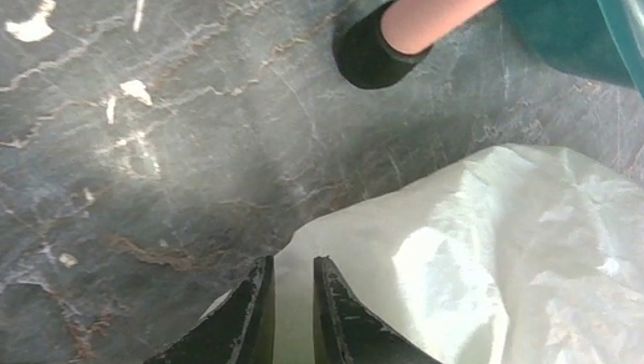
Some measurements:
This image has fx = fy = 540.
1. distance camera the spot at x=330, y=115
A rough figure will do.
About 16 cm
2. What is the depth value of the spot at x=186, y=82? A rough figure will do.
About 13 cm
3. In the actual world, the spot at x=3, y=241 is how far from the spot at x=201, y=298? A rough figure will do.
About 5 cm
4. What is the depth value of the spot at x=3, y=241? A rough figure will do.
About 11 cm
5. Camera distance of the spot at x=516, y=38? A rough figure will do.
About 21 cm
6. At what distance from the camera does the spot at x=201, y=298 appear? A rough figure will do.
About 15 cm
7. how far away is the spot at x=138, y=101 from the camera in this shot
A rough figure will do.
About 13 cm
